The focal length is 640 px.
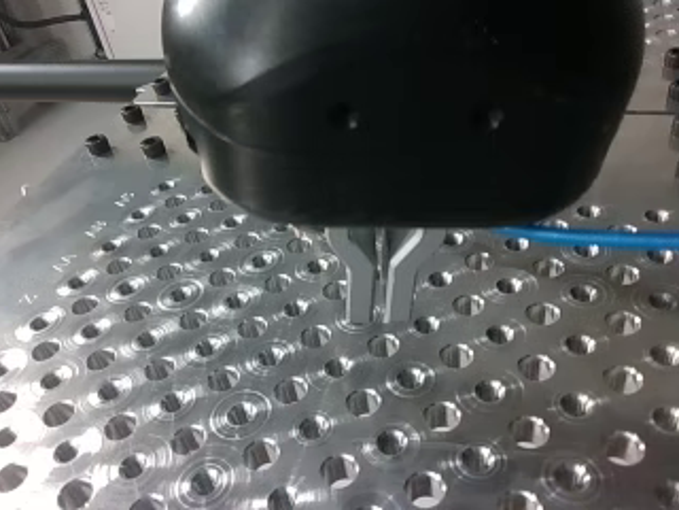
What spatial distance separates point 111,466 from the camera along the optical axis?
0.158m

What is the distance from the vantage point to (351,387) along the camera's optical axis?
167 millimetres

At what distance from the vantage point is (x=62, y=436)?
0.168 meters

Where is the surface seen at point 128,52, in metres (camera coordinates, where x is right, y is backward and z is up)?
(-0.580, -1.790, 0.556)

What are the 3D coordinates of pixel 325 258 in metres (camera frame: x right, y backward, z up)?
(-0.005, -0.213, -0.001)

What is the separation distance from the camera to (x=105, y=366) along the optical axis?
0.611 feet

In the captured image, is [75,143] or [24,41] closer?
[75,143]

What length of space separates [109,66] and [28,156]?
1.672 m

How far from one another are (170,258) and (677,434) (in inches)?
6.35

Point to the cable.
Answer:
(641, 239)

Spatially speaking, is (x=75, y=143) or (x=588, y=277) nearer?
(x=588, y=277)

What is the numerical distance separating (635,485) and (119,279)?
0.165m

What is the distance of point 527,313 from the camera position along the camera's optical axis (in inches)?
7.09

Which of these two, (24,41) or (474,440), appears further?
(24,41)

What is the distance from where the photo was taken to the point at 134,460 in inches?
6.25

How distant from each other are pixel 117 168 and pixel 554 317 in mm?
195

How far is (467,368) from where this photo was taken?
167 millimetres

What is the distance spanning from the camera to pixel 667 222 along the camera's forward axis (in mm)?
202
